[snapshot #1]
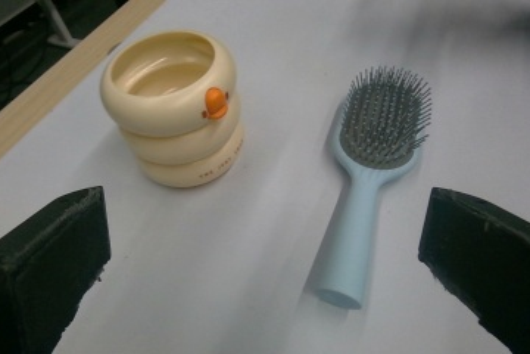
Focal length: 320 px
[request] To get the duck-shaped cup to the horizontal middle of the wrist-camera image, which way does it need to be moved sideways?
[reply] Right
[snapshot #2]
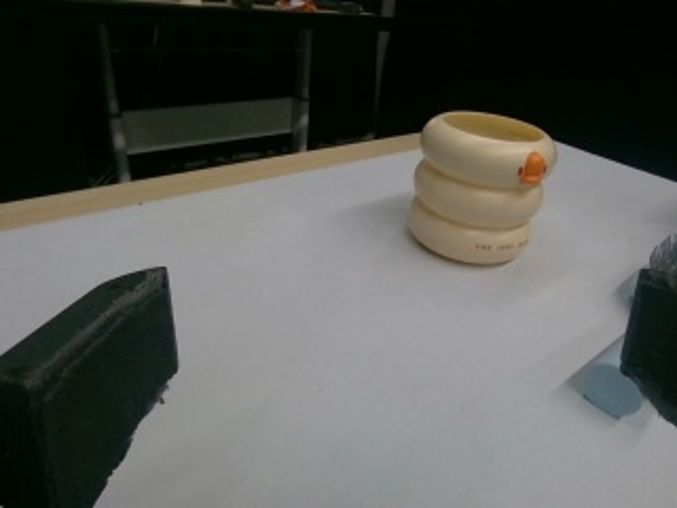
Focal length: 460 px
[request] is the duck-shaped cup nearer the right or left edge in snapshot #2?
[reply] Right
